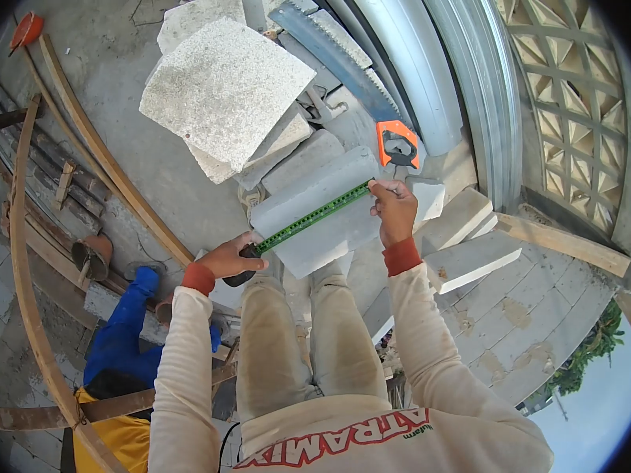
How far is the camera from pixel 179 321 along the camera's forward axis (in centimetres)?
31.9

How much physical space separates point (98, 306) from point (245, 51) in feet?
5.154

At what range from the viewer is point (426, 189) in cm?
105.5

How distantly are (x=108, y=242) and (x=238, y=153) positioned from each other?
45.15 inches

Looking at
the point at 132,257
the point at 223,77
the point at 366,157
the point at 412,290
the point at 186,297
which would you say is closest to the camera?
the point at 223,77

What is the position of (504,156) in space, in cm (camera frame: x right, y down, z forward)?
(95.0, -40.6, 89.2)

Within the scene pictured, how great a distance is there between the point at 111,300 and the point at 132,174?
2.574 ft

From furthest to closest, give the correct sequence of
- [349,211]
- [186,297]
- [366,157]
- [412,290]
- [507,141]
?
[507,141] > [349,211] > [366,157] > [412,290] > [186,297]

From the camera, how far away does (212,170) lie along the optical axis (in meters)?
0.419

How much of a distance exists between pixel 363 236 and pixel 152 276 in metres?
1.084

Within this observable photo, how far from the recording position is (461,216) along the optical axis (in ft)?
3.680

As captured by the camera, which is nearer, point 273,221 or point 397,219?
point 397,219

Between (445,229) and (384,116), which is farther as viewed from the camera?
(445,229)

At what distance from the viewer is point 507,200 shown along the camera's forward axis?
1186 millimetres

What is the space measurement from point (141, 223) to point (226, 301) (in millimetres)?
583

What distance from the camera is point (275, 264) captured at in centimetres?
76.6

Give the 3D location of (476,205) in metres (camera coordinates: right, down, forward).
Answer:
(0.865, -0.170, 1.089)

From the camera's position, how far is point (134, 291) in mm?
943

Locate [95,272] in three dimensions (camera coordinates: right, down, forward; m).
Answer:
(-1.219, 0.189, 0.918)

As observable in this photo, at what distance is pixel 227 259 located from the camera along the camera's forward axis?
40.7 centimetres

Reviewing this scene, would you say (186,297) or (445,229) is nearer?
(186,297)

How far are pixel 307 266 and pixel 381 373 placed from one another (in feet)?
1.041

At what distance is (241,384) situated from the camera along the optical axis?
1.444 feet
